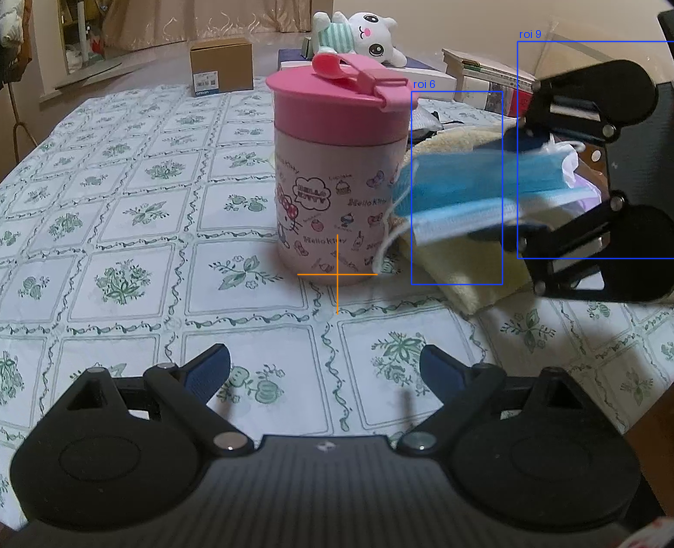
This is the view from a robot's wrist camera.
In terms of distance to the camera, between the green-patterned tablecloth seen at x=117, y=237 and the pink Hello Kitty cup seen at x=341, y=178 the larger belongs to the green-patterned tablecloth.
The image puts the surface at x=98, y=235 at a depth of 0.235 meters.
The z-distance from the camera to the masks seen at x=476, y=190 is 0.187 meters.
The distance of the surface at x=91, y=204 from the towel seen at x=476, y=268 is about 0.367 meters.
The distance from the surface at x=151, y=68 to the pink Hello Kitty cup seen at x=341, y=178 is 1.031 meters.
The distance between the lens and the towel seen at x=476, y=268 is 0.213 meters.
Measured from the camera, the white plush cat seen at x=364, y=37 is 0.477 meters away.
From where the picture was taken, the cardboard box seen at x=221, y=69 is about 0.494 meters away.
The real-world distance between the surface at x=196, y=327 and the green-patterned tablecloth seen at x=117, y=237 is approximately 0.131 meters.
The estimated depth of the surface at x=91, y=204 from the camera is 0.265 meters.
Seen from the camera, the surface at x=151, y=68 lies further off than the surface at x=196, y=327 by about 0.566 meters.
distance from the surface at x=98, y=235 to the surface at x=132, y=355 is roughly 0.140 meters
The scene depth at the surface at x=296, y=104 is 0.146 meters.
